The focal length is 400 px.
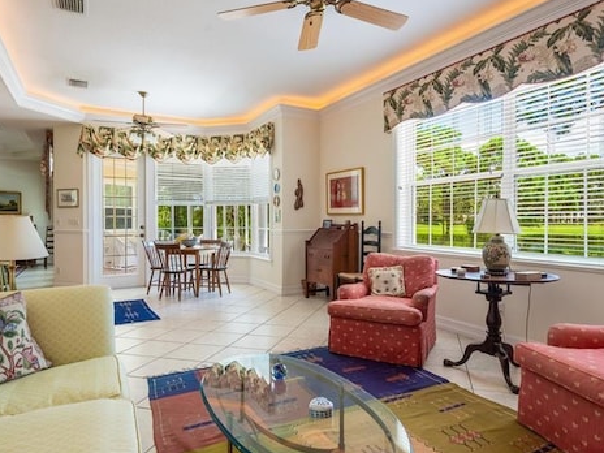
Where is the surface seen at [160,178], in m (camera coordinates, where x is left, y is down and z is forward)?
(2.46, -0.84, 7.07)

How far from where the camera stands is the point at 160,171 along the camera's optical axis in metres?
7.07

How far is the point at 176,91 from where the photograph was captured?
5365 millimetres

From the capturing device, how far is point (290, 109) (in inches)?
230

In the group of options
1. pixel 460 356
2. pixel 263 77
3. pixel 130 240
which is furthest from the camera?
pixel 130 240

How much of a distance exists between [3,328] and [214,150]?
539cm

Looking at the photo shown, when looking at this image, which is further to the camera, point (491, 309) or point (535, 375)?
point (491, 309)

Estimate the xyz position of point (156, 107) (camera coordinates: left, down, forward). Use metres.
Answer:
(2.20, -1.81, 6.13)

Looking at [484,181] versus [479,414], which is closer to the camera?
[479,414]

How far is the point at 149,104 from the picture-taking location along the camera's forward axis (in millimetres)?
6002

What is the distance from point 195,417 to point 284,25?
10.3ft

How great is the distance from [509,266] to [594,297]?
1.98 ft

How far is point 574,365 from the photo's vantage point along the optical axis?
1859mm

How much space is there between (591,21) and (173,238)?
6356 mm

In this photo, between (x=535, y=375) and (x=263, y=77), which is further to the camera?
(x=263, y=77)

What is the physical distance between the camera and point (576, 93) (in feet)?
9.79

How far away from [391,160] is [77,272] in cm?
519

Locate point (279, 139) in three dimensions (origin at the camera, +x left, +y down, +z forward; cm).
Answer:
(33, -131, 600)

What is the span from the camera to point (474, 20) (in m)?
3.42

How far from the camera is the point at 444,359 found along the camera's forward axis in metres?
3.16

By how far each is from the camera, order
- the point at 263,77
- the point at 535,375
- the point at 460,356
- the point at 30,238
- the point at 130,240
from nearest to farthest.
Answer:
the point at 535,375 < the point at 30,238 < the point at 460,356 < the point at 263,77 < the point at 130,240

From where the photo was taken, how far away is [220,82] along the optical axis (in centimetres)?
502

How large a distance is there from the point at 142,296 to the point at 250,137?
9.86ft
